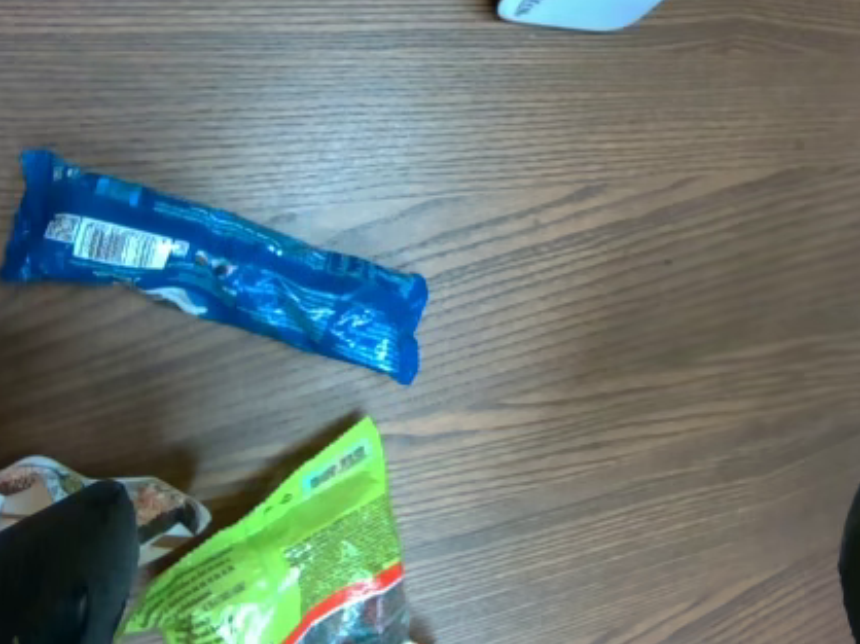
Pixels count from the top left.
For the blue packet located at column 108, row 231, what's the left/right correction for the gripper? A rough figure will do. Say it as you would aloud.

sixteen centimetres left

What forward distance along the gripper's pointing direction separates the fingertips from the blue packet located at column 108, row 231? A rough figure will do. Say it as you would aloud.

twenty centimetres

